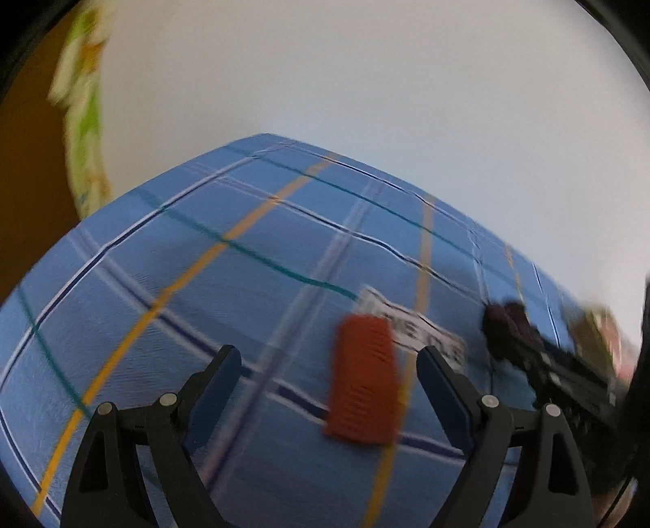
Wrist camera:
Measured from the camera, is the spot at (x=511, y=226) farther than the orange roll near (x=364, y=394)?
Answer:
yes
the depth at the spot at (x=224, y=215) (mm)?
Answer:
201
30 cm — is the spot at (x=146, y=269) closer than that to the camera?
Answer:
yes
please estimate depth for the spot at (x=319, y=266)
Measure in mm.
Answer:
190
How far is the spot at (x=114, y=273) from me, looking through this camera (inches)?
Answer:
5
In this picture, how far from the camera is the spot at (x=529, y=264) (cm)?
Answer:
34
